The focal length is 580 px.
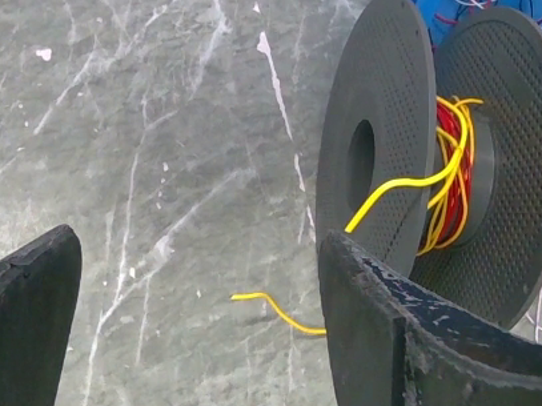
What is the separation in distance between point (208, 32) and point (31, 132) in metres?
0.165

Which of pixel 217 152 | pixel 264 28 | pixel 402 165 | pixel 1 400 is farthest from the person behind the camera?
pixel 264 28

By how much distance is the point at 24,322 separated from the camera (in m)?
0.104

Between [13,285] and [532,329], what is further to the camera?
[532,329]

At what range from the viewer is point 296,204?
0.440 m

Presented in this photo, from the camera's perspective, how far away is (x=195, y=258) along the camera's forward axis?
1.357 feet

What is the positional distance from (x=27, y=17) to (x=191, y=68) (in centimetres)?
14.1

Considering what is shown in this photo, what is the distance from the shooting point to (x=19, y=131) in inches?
16.42

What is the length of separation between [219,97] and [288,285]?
0.157m

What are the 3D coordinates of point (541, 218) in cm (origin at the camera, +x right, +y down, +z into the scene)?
(12.4, 0.7, 27.6)

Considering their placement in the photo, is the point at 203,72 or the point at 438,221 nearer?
the point at 438,221

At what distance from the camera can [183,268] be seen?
0.410 m

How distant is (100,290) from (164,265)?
4.7 centimetres

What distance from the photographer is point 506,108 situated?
0.313m

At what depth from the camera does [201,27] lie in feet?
1.547

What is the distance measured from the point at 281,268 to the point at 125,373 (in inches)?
5.12

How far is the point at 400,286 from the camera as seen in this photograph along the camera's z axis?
106mm

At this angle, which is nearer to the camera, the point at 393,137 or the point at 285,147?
the point at 393,137

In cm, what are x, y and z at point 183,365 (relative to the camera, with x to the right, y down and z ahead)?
(-6.0, 10.9, 39.1)

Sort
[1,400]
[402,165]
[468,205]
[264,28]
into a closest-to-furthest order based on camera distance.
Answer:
[1,400] → [402,165] → [468,205] → [264,28]

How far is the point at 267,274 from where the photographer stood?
42.0 centimetres

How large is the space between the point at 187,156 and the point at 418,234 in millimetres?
229

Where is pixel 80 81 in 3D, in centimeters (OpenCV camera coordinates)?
(-15.0, -9.5, 43.7)
